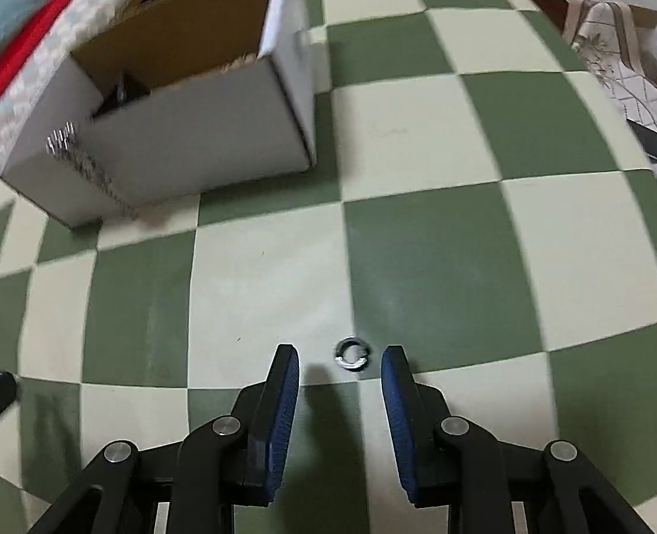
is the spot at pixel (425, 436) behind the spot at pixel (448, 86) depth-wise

Nope.

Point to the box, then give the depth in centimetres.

(200, 140), 15 centimetres

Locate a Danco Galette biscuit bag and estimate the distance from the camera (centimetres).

Can't see any Danco Galette biscuit bag.

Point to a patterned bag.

(608, 39)

